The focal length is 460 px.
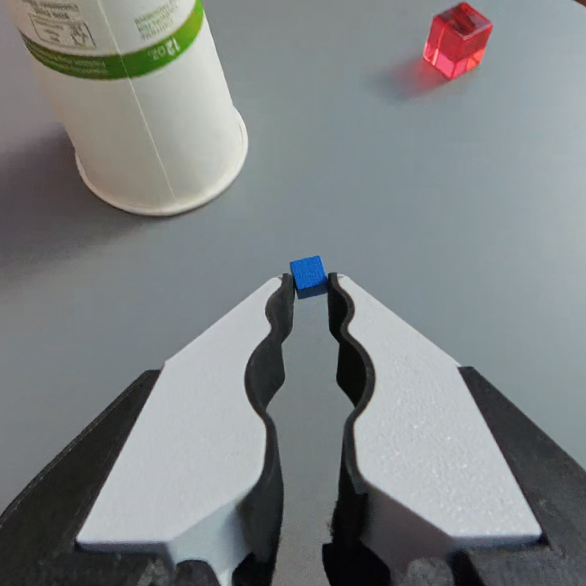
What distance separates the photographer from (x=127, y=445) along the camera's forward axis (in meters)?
0.08

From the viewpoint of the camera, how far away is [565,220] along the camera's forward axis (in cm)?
22.7

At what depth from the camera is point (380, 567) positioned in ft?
0.53

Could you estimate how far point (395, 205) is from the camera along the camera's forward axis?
0.766ft

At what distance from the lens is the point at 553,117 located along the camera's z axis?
0.26 m

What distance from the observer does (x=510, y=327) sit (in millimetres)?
202

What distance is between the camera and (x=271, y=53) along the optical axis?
11.21 inches

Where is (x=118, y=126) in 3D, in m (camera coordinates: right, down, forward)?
(-0.069, -0.066, 0.194)

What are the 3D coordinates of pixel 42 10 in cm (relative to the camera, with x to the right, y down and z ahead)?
(-8.0, -9.1, 16.0)

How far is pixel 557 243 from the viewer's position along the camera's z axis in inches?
8.69

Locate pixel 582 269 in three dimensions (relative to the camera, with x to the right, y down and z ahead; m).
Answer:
(0.140, -0.011, 0.214)

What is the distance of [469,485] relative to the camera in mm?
68

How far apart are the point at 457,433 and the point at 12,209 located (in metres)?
0.24
